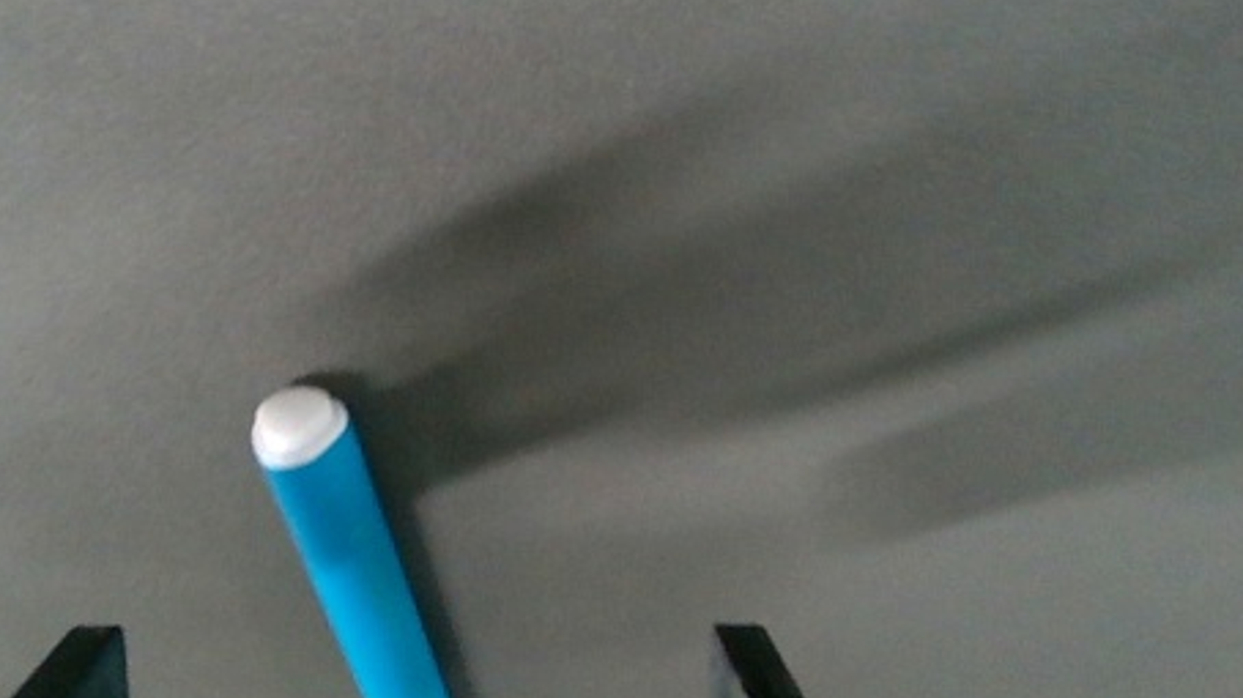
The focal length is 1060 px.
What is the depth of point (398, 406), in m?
0.159
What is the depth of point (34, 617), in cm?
20.1
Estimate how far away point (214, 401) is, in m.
0.162
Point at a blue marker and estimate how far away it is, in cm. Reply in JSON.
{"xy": [305, 439], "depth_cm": 15.0}
